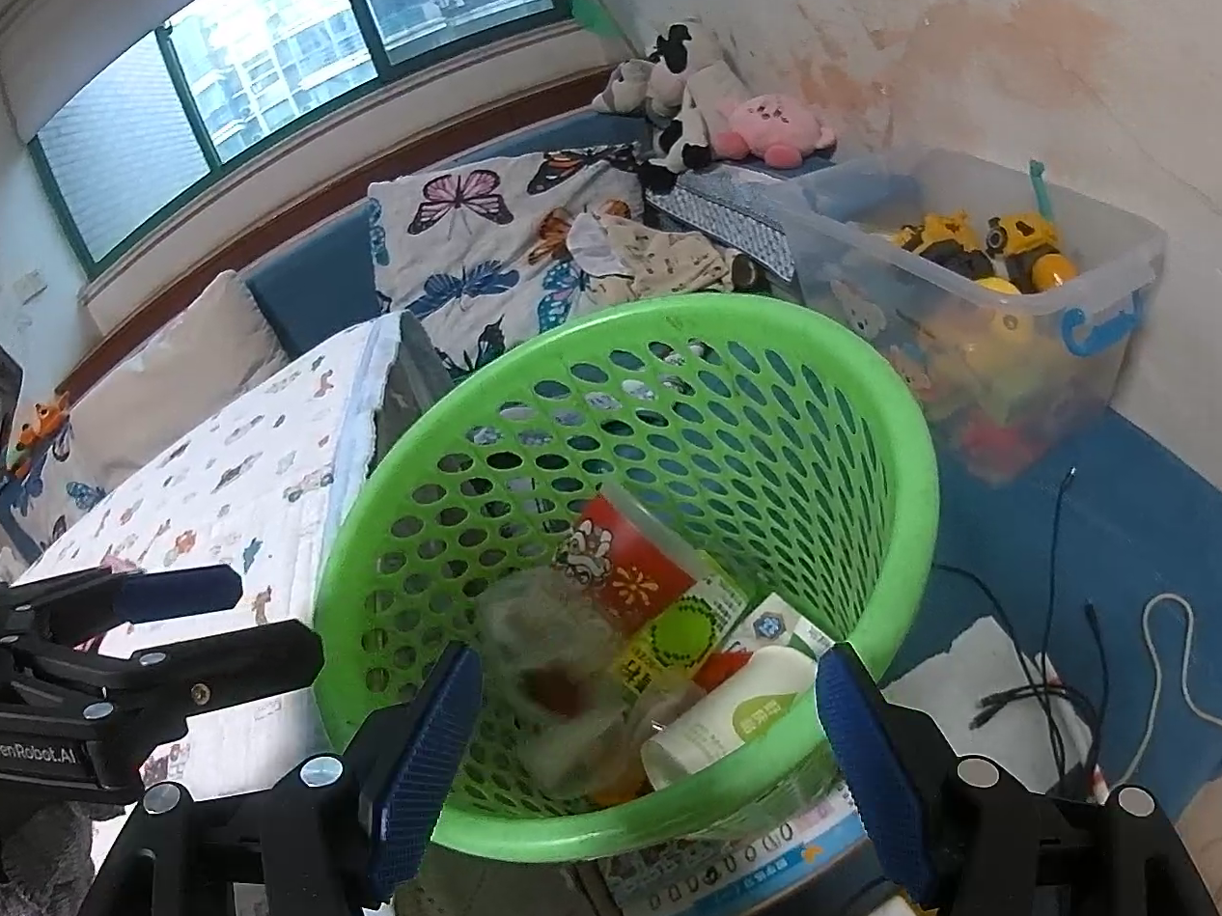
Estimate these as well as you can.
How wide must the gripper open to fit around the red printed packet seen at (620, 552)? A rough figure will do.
~69 millimeters
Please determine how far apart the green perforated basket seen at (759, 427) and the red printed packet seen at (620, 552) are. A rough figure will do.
~101 millimeters
